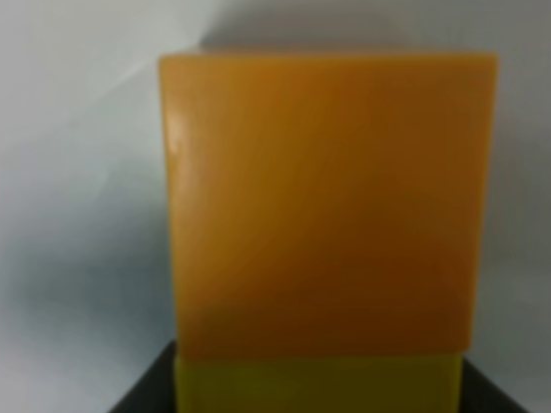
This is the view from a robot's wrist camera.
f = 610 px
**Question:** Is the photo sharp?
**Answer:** No, the photo is blurry and rather dim.

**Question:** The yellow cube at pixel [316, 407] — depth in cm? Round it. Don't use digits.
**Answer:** Ten centimetres

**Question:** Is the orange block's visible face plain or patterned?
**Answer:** The orange block's visible face is plain.

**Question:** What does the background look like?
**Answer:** A pale grey, whitish surface

